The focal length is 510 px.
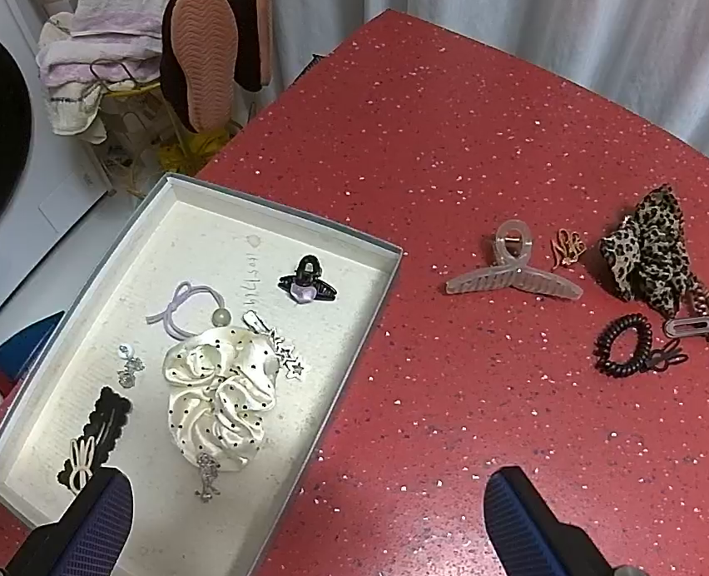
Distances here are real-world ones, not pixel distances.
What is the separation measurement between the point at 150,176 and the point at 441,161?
0.894 meters

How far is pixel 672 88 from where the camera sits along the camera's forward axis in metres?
0.508

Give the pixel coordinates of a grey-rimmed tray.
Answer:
(349, 325)

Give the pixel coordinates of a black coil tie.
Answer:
[623,346]

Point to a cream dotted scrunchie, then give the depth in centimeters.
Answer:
(220, 392), 29.7 centimeters

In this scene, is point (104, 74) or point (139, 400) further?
point (104, 74)

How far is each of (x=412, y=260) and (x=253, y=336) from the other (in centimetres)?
15.2

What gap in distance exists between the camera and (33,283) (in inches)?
40.45

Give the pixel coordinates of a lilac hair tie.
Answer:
(187, 305)

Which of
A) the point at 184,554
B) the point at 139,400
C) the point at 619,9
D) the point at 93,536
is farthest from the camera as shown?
the point at 619,9

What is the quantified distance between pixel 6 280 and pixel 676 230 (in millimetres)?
1186

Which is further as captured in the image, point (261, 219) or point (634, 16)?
point (634, 16)

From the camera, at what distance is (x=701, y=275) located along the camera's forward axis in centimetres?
40.6

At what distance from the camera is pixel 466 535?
301 millimetres

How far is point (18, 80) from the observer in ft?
2.416

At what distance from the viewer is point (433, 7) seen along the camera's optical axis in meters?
0.607

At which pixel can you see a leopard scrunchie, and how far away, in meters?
(648, 255), 0.377 meters

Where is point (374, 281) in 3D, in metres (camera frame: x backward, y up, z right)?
(-0.390, 0.005, 0.015)

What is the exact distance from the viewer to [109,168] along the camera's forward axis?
1145 mm

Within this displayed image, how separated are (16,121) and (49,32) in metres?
0.224

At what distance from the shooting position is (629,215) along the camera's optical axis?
43.6 cm

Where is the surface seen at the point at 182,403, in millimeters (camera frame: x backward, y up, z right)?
(-316, -74, -112)
